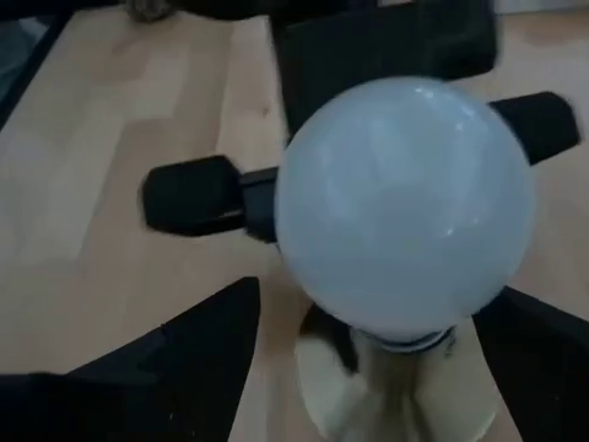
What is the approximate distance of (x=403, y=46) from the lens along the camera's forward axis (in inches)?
4.63

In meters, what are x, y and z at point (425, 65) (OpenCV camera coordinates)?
(0.040, -0.047, 0.118)

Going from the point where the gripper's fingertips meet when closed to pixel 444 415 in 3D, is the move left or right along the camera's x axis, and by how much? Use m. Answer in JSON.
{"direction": "right", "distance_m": 0.050}

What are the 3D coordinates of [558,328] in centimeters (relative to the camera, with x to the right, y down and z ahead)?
(4.9, 2.0, 7.0)

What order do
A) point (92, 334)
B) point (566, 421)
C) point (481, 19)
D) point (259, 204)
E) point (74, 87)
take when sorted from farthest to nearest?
point (74, 87) → point (92, 334) → point (259, 204) → point (481, 19) → point (566, 421)

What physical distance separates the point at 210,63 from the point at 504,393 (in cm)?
37.6

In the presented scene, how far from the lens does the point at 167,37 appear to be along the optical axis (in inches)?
16.83

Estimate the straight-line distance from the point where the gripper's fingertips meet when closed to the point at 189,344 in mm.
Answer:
53

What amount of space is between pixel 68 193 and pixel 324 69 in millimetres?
259

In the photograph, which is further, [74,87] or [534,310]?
[74,87]

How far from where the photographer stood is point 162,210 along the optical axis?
164 mm

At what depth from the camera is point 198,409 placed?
0.072 meters

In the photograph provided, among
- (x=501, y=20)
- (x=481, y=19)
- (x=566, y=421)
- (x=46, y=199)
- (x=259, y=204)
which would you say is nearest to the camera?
(x=566, y=421)

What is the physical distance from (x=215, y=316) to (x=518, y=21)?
40.4cm

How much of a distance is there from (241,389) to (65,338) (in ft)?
0.623

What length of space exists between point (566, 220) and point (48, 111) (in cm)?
42.8

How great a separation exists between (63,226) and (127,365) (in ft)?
0.873

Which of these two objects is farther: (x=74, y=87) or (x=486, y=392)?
(x=74, y=87)

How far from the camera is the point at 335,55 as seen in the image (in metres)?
0.122

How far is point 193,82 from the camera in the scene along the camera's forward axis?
37.1cm

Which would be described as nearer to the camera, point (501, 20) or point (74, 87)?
point (501, 20)

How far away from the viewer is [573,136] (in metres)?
0.158

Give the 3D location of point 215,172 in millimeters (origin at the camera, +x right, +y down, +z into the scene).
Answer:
(-32, -20, 168)

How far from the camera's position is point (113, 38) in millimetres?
445

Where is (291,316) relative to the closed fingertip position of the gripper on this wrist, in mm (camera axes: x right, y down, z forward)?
(-20, 34, 115)

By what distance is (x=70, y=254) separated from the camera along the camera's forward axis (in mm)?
275

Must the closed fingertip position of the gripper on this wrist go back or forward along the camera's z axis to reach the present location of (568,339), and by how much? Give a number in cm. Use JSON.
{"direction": "back", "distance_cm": 4.2}
